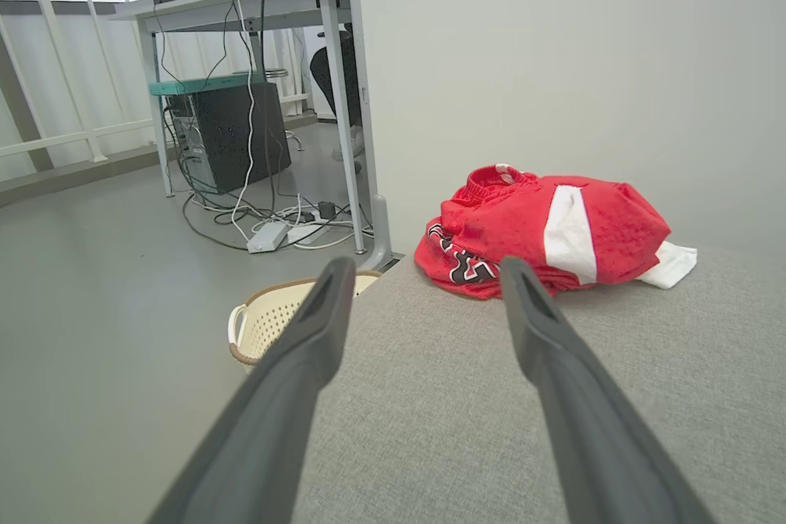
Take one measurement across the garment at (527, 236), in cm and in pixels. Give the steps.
Physical span ≈ 23.1 cm
Edge pixels: (430, 222), (656, 256)
Apparent span = √((656 - 430)² + (256 - 222)²) = 229 px
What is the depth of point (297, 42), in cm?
297.8
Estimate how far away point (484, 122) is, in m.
0.804
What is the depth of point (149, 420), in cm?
70.3
